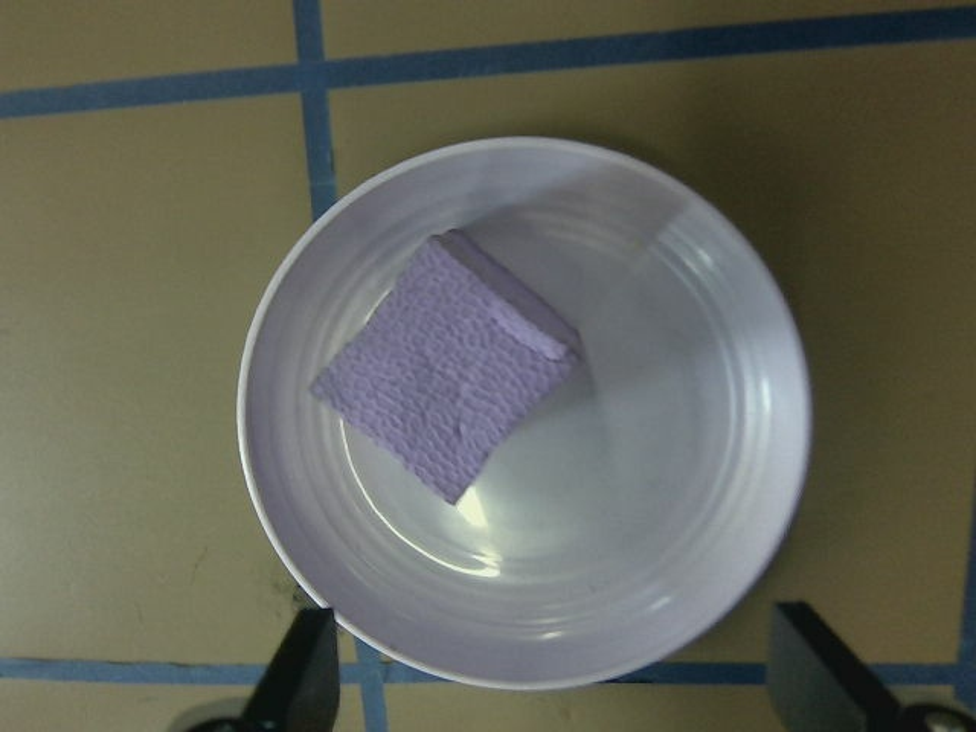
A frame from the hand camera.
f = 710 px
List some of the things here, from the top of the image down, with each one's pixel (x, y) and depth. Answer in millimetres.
1. purple sponge: [461, 349]; 243 mm
2. white plastic bowl: [653, 488]; 267 mm

